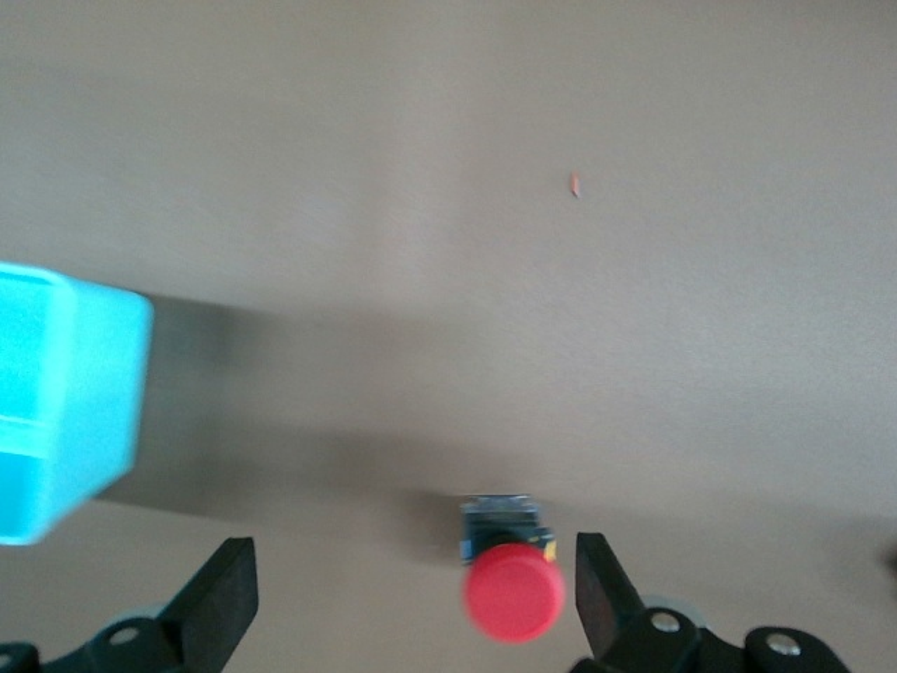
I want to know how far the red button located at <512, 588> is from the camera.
about 0.204 meters

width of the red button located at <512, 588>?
about 0.038 meters

